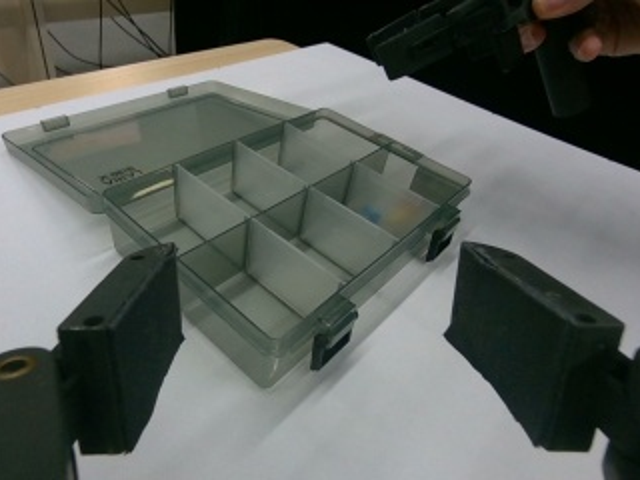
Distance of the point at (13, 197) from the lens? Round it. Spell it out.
Twenty-six centimetres.
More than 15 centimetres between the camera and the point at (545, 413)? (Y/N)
N.
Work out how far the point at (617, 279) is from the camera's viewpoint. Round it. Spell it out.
Thirty-two centimetres.
